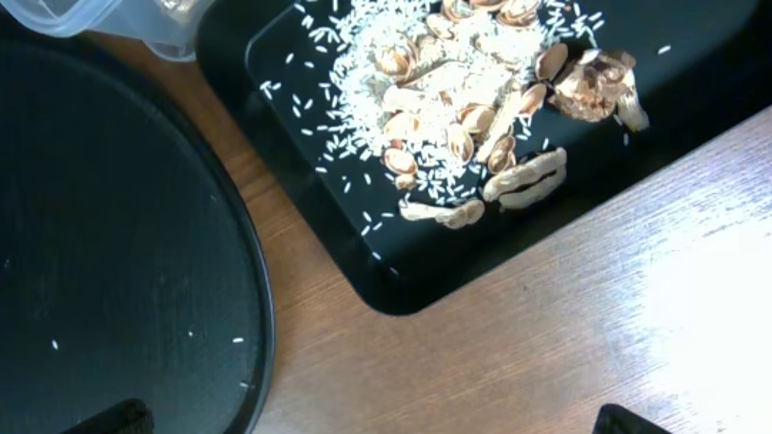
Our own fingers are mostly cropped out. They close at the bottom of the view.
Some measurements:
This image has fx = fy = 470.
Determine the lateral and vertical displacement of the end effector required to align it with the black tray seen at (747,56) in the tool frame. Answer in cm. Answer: 19.1 cm to the right; 6.7 cm up
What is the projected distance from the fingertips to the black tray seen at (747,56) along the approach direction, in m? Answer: 0.184 m
